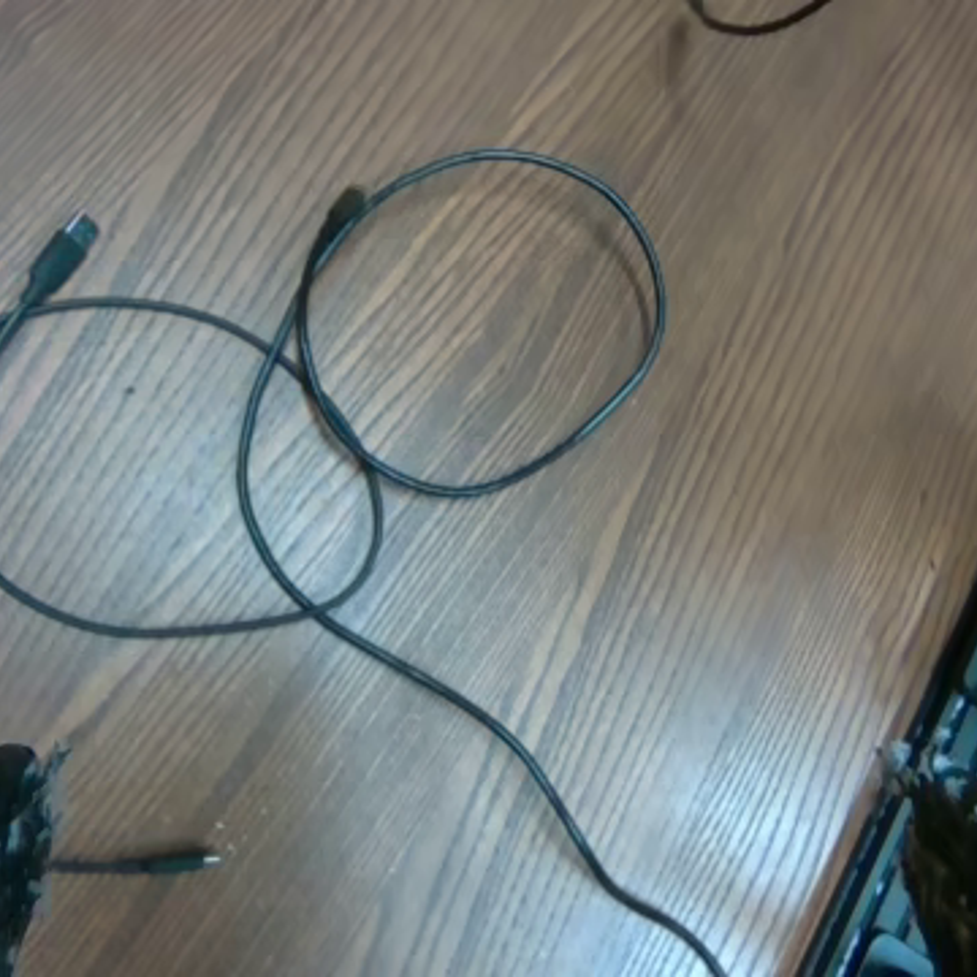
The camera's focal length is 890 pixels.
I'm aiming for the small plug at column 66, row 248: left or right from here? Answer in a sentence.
With respect to the fingers, the small plug at column 66, row 248 is located on the left.
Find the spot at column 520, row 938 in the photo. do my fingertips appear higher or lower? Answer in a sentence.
In the photo, the fingertips appear higher than the spot at column 520, row 938.
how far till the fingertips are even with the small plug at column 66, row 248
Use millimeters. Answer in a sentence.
To be level with the small plug at column 66, row 248, the gripper must still advance 340 millimeters.
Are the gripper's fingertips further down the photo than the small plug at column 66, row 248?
Yes.
